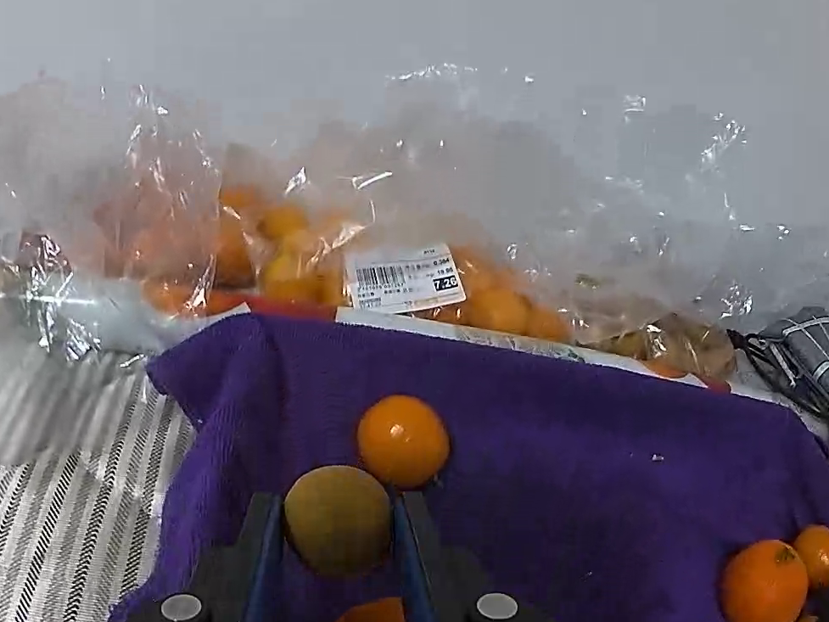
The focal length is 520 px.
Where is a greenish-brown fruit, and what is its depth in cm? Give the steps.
Pixel: (336, 529)
Opposite edges: (332, 466), (346, 575)
Span in the image = sqrt((346 - 332)^2 + (575 - 466)^2) = 110 px
Actual span: about 2.6 cm
Depth = focal length * actual span / span in the image = 520 * 2.6 / 110 = 12.3 cm
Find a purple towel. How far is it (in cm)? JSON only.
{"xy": [599, 465], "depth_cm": 21.3}
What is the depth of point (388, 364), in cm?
20.1
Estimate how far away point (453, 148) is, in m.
0.271
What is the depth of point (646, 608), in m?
0.158
